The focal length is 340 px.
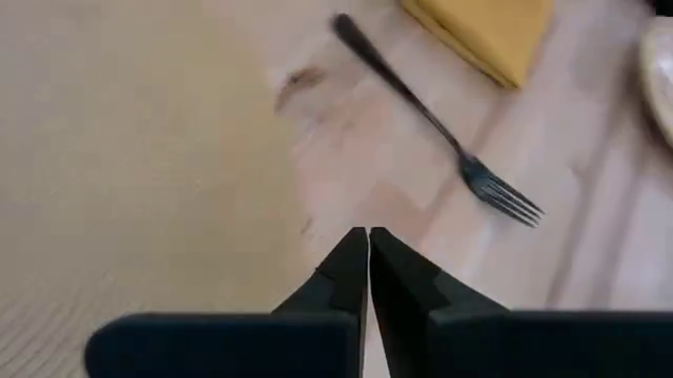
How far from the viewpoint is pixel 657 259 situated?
0.307 meters

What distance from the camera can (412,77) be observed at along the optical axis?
25.6 cm

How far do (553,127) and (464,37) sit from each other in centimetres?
11.7

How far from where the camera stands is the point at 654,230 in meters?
0.315

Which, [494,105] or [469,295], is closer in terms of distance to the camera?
[469,295]

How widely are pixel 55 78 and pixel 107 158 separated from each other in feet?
0.157

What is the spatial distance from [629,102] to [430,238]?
30.4 centimetres

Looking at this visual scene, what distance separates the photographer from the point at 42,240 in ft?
0.491

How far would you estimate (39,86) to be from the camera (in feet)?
0.536

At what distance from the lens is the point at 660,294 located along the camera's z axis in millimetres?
296

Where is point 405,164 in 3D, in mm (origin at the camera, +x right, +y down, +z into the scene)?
(49, -17, 234)

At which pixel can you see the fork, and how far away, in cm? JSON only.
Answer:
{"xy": [442, 127], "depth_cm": 25.1}

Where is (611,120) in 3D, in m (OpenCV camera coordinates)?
(0.277, -0.068, 0.334)

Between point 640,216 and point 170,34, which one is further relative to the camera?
point 640,216

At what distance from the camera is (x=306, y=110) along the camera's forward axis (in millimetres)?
216

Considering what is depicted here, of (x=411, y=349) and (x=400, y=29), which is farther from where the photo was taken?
(x=400, y=29)

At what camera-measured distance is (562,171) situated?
291mm

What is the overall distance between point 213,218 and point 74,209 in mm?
62
